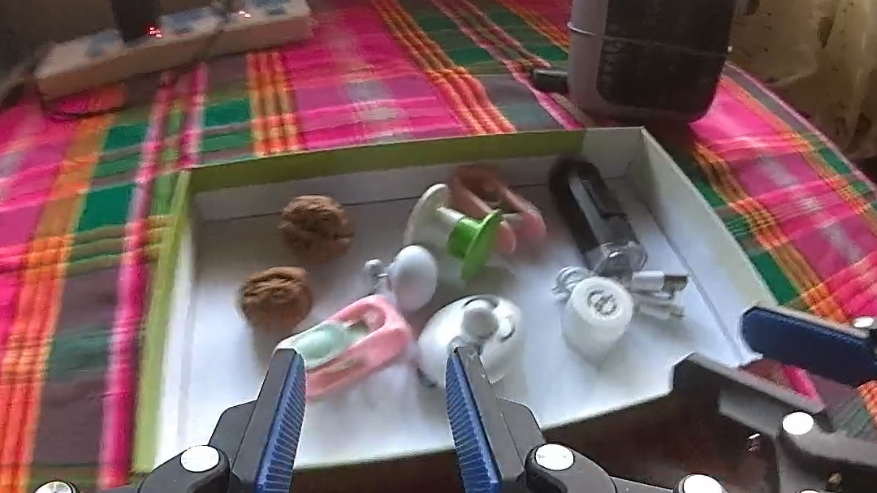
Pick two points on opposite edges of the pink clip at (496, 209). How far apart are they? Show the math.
Real size ≈ 5.2 cm
Edges: (455, 169), (532, 245)
Apparent size = sqrt((532 - 455)^2 + (245 - 169)^2) = 108 px
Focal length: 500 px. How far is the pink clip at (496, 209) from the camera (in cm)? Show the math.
Distance from the camera = focal length * real size / apparent size = 500 * 5.2 / 108 = 24.1 cm
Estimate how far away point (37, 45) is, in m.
0.473
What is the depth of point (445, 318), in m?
0.181
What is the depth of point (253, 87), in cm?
34.8
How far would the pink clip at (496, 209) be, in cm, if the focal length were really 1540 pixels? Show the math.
Distance from the camera = focal length * real size / apparent size = 1540 * 5.2 / 108 = 74.1 cm
